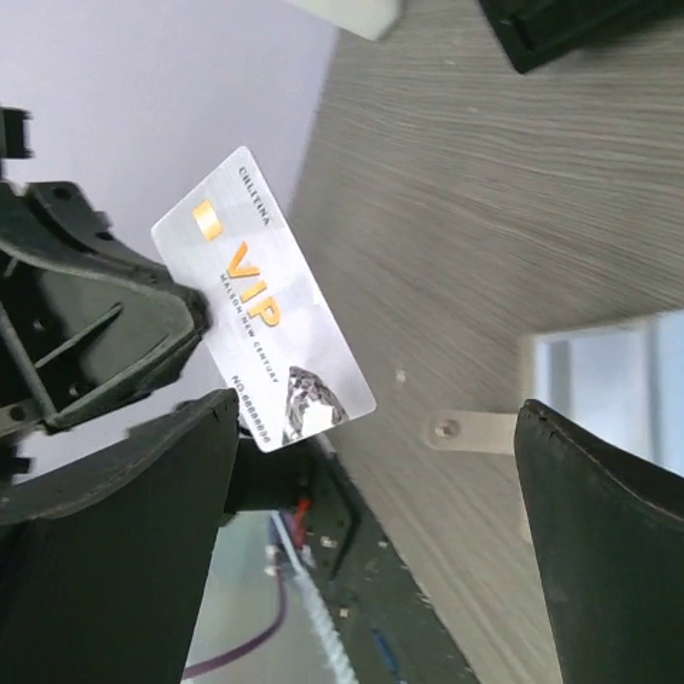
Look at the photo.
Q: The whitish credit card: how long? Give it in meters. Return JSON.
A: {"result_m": 0.084}
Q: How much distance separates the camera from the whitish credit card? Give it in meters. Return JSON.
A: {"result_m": 0.171}
